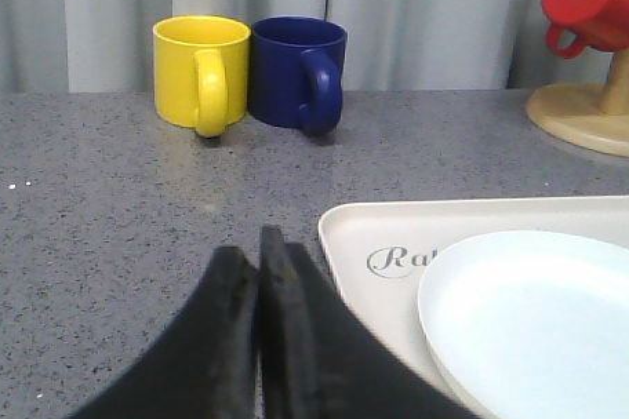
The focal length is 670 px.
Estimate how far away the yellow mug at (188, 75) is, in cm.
61.2
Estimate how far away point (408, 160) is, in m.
0.572
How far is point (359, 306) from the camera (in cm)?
40.1
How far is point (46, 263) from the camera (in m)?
0.428
